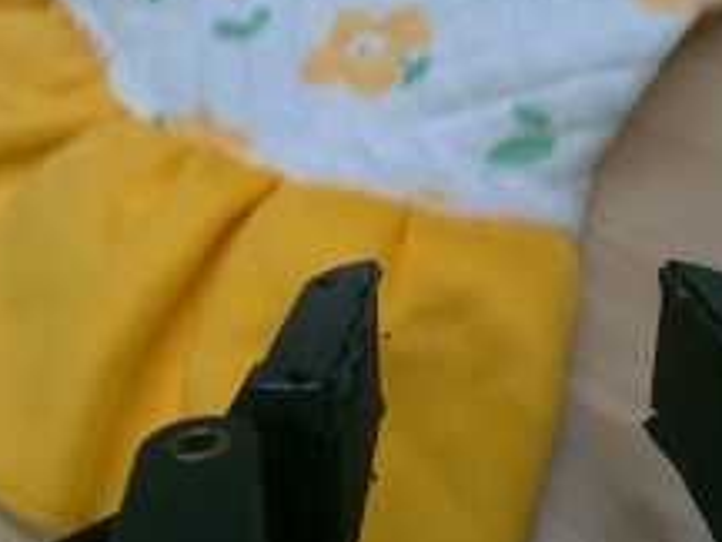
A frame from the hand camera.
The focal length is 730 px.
<question>So how far away from us is the surface at (1, 312) in this picture?
A) 20.7 centimetres
B) 14.3 centimetres</question>
<answer>B) 14.3 centimetres</answer>
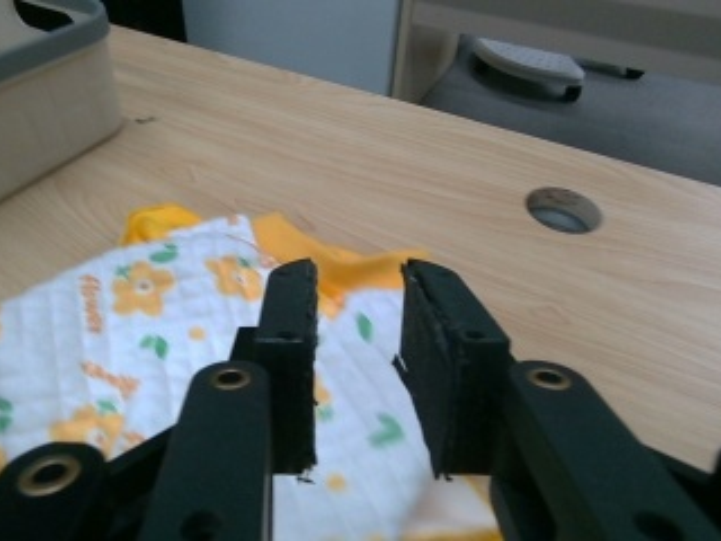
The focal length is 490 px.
<question>So how far away from us is the surface at (602, 41) in this picture?
A) 503.0 centimetres
B) 254.0 centimetres
C) 128.3 centimetres
D) 64.8 centimetres</question>
<answer>C) 128.3 centimetres</answer>
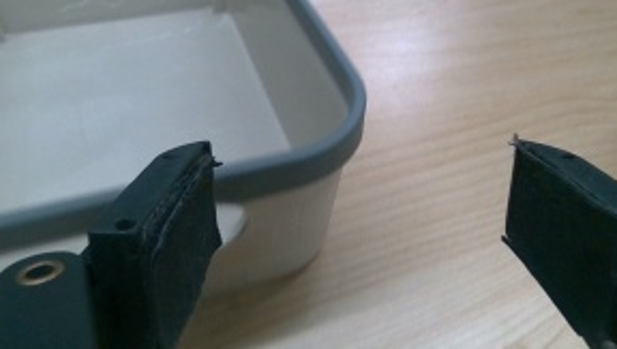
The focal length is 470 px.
<question>So how far away from us is the surface at (328, 198) in this picture?
A) 18.8 centimetres
B) 10.6 centimetres</question>
<answer>A) 18.8 centimetres</answer>
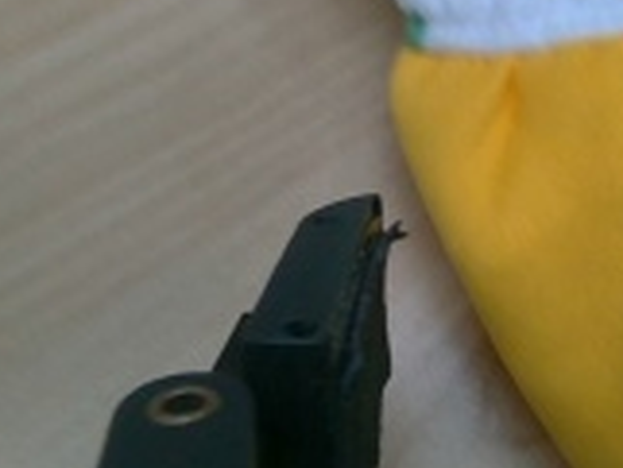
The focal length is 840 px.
<question>So how far away from us is the surface at (245, 164) in this picture?
A) 15.4 centimetres
B) 8.3 centimetres</question>
<answer>A) 15.4 centimetres</answer>
